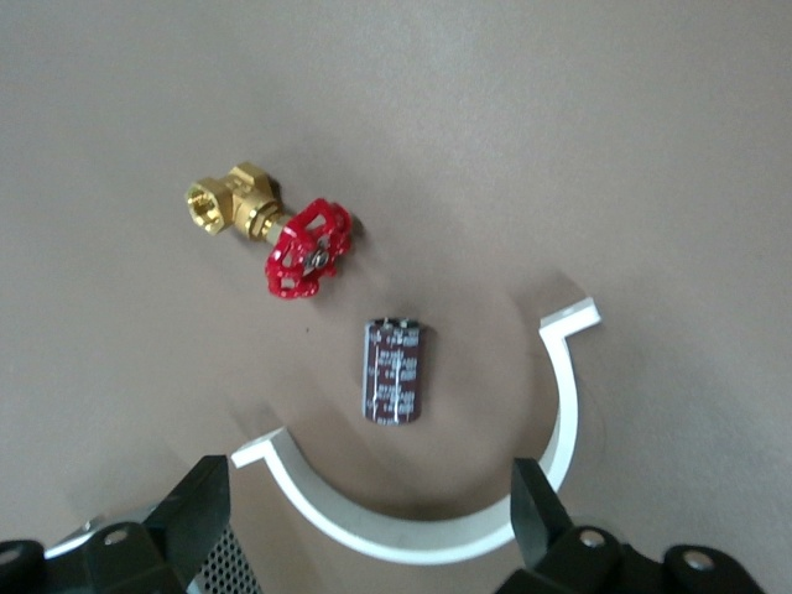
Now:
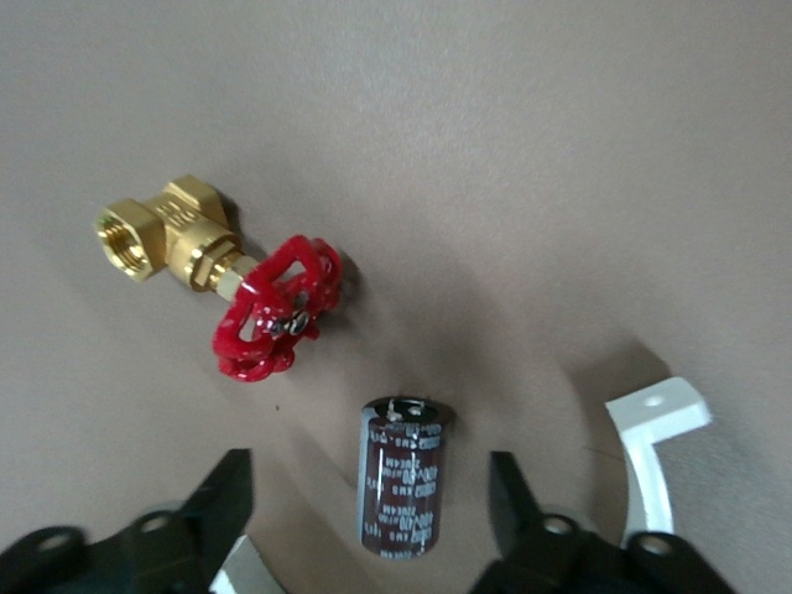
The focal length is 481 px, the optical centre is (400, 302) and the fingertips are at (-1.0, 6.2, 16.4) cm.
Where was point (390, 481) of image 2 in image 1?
[383, 368]
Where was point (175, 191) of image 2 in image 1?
[237, 172]
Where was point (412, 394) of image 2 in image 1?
[402, 316]
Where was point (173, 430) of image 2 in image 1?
[234, 345]
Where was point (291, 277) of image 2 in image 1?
[316, 226]
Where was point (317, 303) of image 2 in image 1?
[334, 248]
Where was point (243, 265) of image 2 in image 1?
[283, 219]
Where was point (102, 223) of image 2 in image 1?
[191, 193]
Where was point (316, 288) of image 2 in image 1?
[333, 236]
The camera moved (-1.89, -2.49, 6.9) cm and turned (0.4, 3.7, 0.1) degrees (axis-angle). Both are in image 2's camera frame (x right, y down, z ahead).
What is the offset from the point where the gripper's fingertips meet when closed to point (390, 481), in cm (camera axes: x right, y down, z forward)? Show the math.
Same point in image 1: (383, 368)
Lens distortion: small
Without the rotation = (383, 368) rotated by (-0.4, -3.7, -0.1) degrees = (352, 372)
Parallax in y = 372 - 481 = -109 px
Pixels from centre = 372 - 302 = 70 px
Depth = (focal length × move down - pixels from centre × move ahead) / parallax = (481 × (-2.49) - 70 × 6.9) / (-109) = (-1197.69 - 483) / (-109) = -1680.69 / (-109) = 15.4 cm
Right of the camera = (x - centre x) × depth / focal length = (390 - 400) × 15.4 / 481 = -0.3 cm
Down from the camera = (y - centre y) × depth / focal length = (481 - 302) × 15.4 / 481 = 5.7 cm
Offset = (right, down, depth) - fingertips = (-0.3, 5.7, 15.4) - (-1.0, 6.2, 16.4) = (0.7, -0.5, -1.0) cm
Between the fingers? yes
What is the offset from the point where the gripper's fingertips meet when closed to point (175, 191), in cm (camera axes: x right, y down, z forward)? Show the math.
Same point in image 1: (237, 172)
Lens distortion: small
Without the rotation = (237, 172) rotated by (-0.4, -3.7, -0.1) degrees = (202, 173)
Parallax in x = 202 - 175 = 27 px
Pixels from centre = 202 - 400 = -198 px
Depth = (focal length × move right - pixels from centre × move ahead) / parallax = (481 × (-1.89) - (-198) × 6.9) / 27 = (-909.09 - (-1366.2)) / 27 = 457.11 / 27 = 16.9 cm
Right of the camera = (x - centre x) × depth / focal length = (175 - 400) × 16.9 / 481 = -7.9 cm
Down from the camera = (y - centre y) × depth / focal length = (191 - 302) × 16.9 / 481 = -3.9 cm
Offset = (right, down, depth) - fingertips = (-7.9, -3.9, 16.9) - (-1.0, 6.2, 16.4) = (-6.9, -10.1, 0.5) cm
Between the fingers? no
